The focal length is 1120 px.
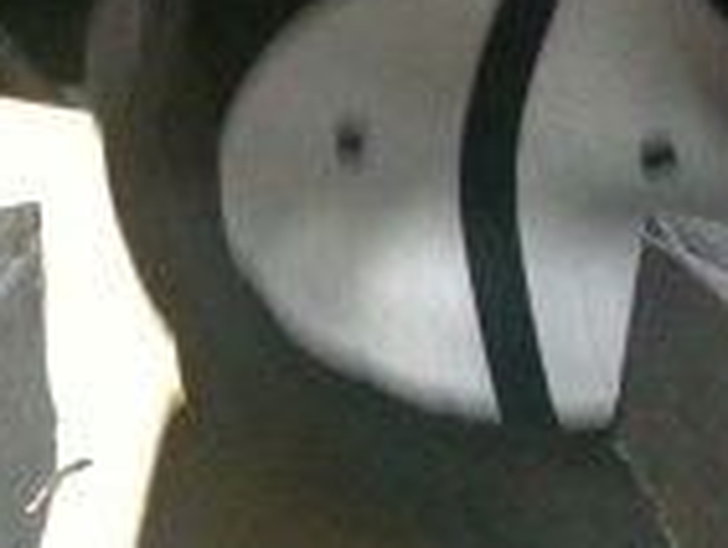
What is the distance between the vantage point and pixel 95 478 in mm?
413

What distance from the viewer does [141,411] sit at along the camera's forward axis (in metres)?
0.45

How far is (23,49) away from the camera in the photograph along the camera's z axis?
4.928 feet

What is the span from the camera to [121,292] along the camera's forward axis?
1.688ft

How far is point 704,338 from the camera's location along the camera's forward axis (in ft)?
0.31

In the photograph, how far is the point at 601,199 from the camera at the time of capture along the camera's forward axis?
0.808 feet

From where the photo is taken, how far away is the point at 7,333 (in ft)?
0.28

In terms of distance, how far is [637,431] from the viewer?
4.37 inches

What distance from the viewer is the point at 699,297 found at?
96 millimetres
